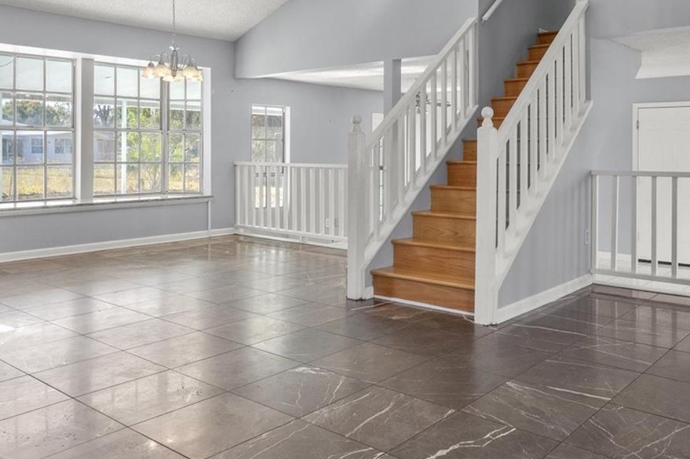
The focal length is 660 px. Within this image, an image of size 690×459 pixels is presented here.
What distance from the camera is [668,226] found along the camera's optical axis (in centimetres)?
738

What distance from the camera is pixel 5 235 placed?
22.7 ft

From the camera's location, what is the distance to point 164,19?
7536 mm

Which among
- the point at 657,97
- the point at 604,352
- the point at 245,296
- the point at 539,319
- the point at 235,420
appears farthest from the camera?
the point at 657,97

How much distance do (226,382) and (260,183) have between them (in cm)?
541

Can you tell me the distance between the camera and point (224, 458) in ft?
8.14

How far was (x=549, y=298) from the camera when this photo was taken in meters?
4.70

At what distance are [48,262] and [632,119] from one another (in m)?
6.83

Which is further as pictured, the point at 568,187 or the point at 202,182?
the point at 202,182

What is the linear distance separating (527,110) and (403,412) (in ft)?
8.08

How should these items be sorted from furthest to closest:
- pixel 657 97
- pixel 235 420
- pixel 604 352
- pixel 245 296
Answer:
pixel 657 97
pixel 245 296
pixel 604 352
pixel 235 420

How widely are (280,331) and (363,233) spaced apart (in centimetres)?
109

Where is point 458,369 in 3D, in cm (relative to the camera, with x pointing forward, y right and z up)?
(333, 57, -69)

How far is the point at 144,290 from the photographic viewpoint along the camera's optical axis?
17.8ft

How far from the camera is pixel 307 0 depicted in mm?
7393

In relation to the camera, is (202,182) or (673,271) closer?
(673,271)

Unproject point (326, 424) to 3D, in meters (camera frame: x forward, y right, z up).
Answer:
(2.72, -0.06, -0.76)

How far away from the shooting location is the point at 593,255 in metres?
5.26

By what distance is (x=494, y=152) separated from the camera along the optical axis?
13.1 feet

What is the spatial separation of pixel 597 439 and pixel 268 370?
5.30 feet

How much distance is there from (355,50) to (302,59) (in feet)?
2.91

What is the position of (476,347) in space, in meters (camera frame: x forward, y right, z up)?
(3.70, 0.74, -0.65)

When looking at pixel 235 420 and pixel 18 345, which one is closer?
pixel 235 420
